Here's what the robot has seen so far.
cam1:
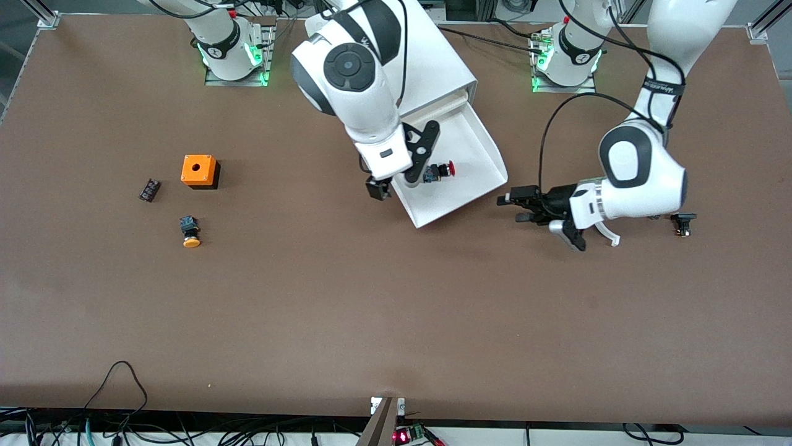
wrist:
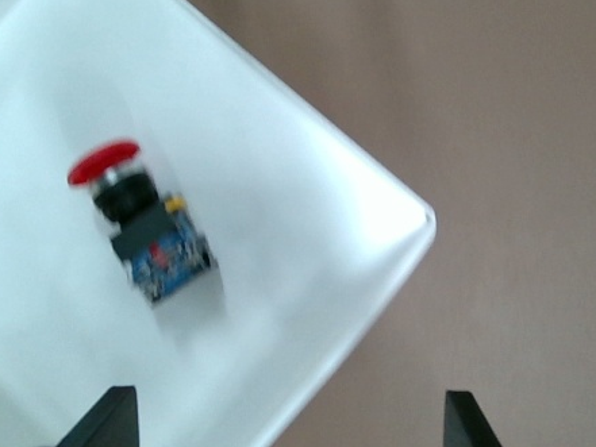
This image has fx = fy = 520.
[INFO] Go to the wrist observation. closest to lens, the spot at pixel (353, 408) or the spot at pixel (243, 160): the spot at pixel (243, 160)
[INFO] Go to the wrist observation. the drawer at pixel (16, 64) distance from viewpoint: 0.29 m
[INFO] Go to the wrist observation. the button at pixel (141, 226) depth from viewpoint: 0.26 m
